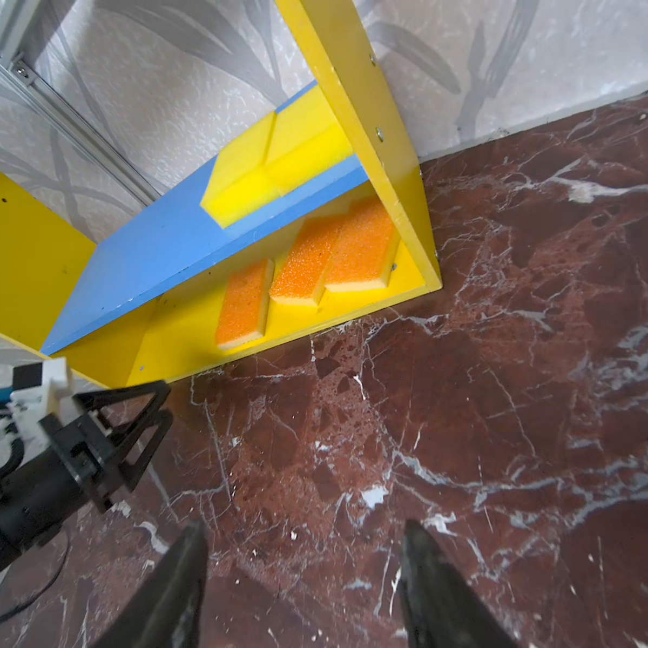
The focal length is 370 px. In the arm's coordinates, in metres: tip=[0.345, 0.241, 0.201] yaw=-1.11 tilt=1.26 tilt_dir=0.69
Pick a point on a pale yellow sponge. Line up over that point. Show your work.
Pale yellow sponge: pixel (241, 190)
Where the gripper would land: (484, 607)
Error right in the image: about -0.066 m
Error up in the image: about 0.257 m
Image right, in the arm's axes = (cos(yaw), sin(yaw)) = (cos(-1.11), sin(-1.11)) = (0.445, -0.896)
Image up, in the arm's axes = (-sin(yaw), cos(yaw)) = (0.896, 0.445)
Move = error right * image right + error up * image up = -0.066 * (0.445, -0.896) + 0.257 * (0.896, 0.445) = (0.201, 0.174) m
Target = tip + move = (0.345, 0.241) + (0.201, 0.174) = (0.546, 0.415) m
Distance to move = sqrt(0.201^2 + 0.174^2) = 0.266 m
Lined up to begin with (within 0.02 m)? 0.266 >= 0.02, so no
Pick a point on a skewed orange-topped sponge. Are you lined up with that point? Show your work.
Skewed orange-topped sponge: pixel (244, 306)
Where the gripper would land: (484, 607)
Error right in the image: about -0.182 m
Error up in the image: about 0.300 m
Image right, in the arm's axes = (cos(yaw), sin(yaw)) = (cos(-1.11), sin(-1.11)) = (0.445, -0.896)
Image up, in the arm's axes = (-sin(yaw), cos(yaw)) = (0.896, 0.445)
Move = error right * image right + error up * image up = -0.182 * (0.445, -0.896) + 0.300 * (0.896, 0.445) = (0.188, 0.297) m
Target = tip + move = (0.345, 0.241) + (0.188, 0.297) = (0.533, 0.538) m
Distance to move = sqrt(0.188^2 + 0.297^2) = 0.352 m
Lined up (within 0.02 m)? 0.352 >= 0.02, so no
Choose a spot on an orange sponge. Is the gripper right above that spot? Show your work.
Orange sponge: pixel (367, 241)
Where the gripper would land: (484, 607)
Error right in the image: about -0.011 m
Error up in the image: about 0.295 m
Image right, in the arm's axes = (cos(yaw), sin(yaw)) = (cos(-1.11), sin(-1.11)) = (0.445, -0.896)
Image up, in the arm's axes = (-sin(yaw), cos(yaw)) = (0.896, 0.445)
Move = error right * image right + error up * image up = -0.011 * (0.445, -0.896) + 0.295 * (0.896, 0.445) = (0.259, 0.141) m
Target = tip + move = (0.345, 0.241) + (0.259, 0.141) = (0.604, 0.382) m
Distance to move = sqrt(0.259^2 + 0.141^2) = 0.295 m
Lined up (within 0.02 m)? 0.295 >= 0.02, so no
